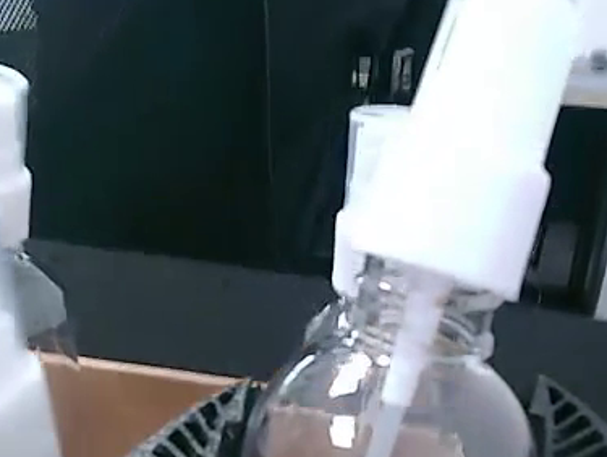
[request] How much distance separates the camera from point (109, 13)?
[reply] About 57.1 centimeters
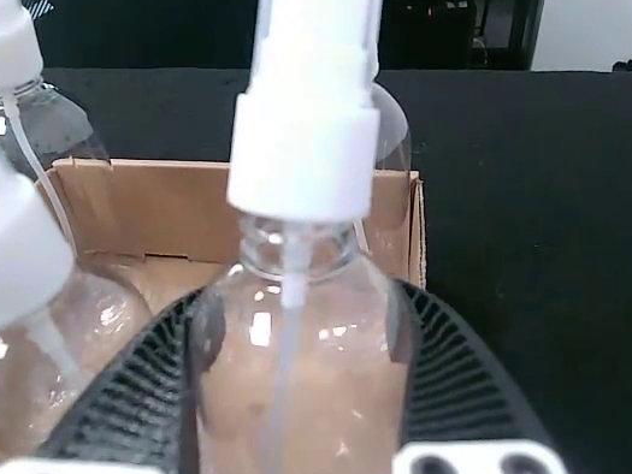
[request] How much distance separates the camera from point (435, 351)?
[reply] About 10.5 centimeters
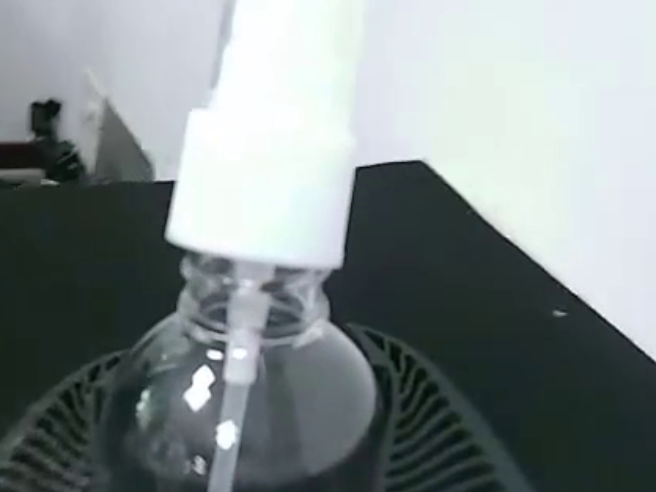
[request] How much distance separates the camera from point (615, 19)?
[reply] About 41.1 centimeters
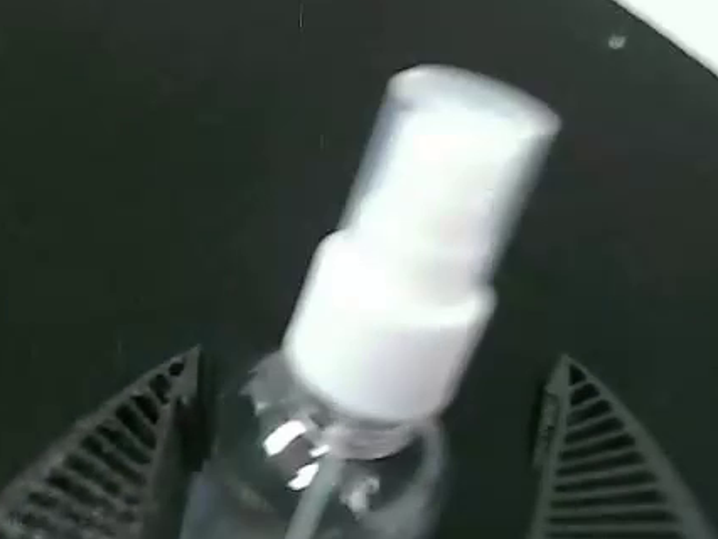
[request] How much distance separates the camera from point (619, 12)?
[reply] About 38.1 centimeters
